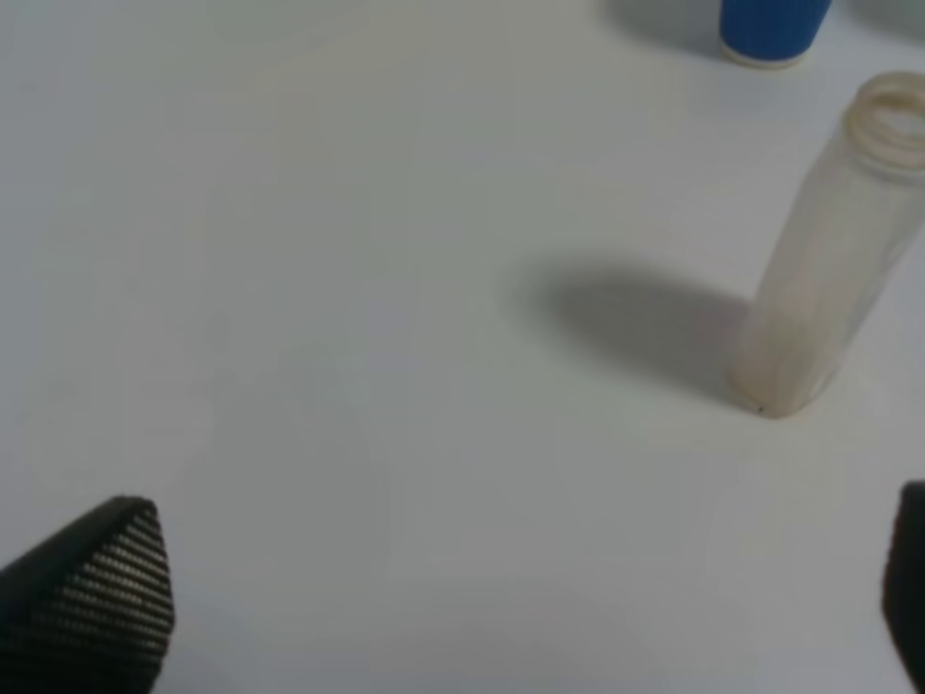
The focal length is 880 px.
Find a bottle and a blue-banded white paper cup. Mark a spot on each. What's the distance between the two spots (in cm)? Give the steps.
Bottle: pixel (859, 208), depth: about 28.8 cm
Blue-banded white paper cup: pixel (762, 32), depth: about 50.3 cm
Gap across the image: about 13.8 cm
Depth gap = 50.3 - 28.8 = 21.5 cm
Straight-line distance = sqrt(gap across the image^2 + depth gap^2) = sqrt(13.8^2 + 21.5^2) = 25.5 cm
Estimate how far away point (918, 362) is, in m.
0.398
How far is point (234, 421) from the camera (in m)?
0.385
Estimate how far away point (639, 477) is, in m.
0.362
